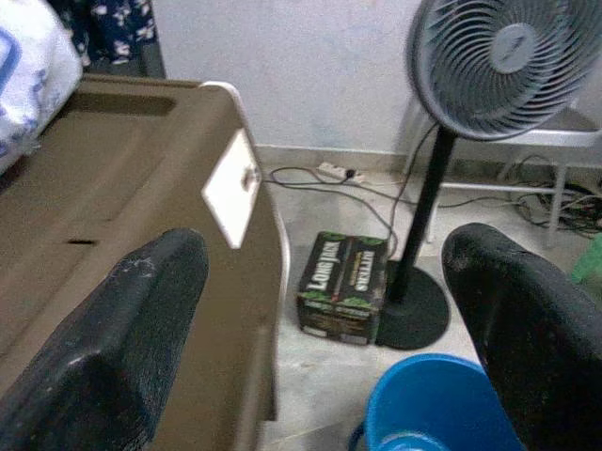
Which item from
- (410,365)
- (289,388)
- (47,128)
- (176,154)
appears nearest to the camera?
(176,154)

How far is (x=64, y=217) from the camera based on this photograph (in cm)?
20.5

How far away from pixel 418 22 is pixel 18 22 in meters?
0.468

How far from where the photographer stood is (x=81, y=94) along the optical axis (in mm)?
298

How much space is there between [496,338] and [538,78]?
59.8cm

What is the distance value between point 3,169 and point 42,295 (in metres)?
0.114

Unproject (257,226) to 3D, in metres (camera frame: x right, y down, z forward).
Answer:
(-0.040, 0.001, 0.324)

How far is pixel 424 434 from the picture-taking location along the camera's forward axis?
78.1cm

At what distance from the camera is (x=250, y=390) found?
0.269m

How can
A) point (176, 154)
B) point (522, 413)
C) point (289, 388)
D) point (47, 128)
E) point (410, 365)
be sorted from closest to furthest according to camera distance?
1. point (522, 413)
2. point (176, 154)
3. point (47, 128)
4. point (410, 365)
5. point (289, 388)

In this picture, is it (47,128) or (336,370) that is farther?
(336,370)

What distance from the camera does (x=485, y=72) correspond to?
1.772 ft

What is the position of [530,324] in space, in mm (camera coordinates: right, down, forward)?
(40, 17, 67)

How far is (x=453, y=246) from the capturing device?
0.099 meters

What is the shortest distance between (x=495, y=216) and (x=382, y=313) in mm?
660

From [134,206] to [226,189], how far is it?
0.085 metres

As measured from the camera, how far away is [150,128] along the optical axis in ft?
0.908

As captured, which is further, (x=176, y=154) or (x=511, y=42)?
(x=511, y=42)

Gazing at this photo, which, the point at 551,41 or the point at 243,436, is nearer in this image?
the point at 243,436

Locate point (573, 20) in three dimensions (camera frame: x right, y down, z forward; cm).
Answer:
(36.4, -27.9, 51.4)

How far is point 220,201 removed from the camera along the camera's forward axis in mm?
263

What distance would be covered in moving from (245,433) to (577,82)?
2.024ft

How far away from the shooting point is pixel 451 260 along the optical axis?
0.327 feet
